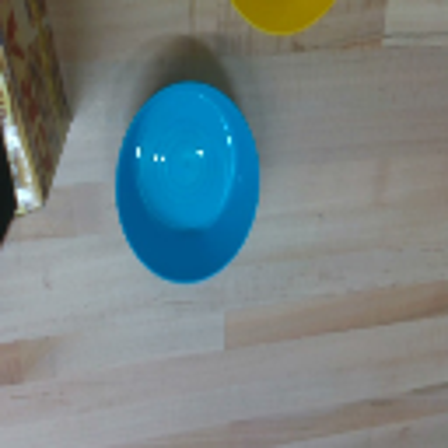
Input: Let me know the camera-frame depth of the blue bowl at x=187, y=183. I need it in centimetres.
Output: 40.7
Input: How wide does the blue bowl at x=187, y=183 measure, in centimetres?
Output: 12.4
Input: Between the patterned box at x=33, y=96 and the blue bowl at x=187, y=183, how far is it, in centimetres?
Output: 16.0
